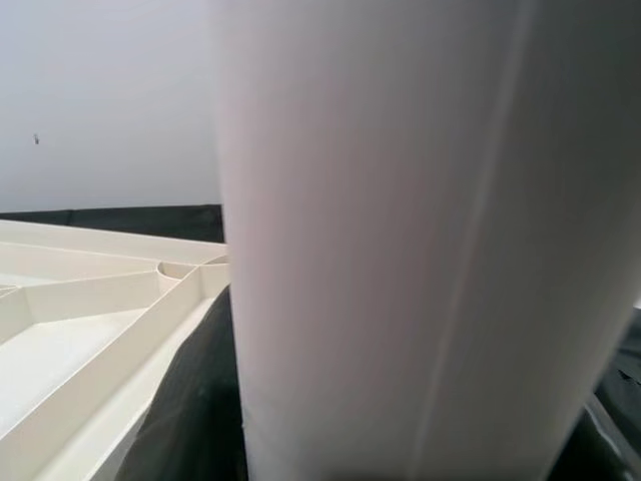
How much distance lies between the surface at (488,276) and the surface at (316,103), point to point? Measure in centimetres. 2.9 centimetres
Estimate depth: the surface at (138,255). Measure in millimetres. 367 millimetres
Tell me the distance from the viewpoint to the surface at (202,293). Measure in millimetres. 343 millimetres
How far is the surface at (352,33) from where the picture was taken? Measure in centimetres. 4.2 centimetres
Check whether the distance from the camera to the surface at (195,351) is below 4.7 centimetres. No
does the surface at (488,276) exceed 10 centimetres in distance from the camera No
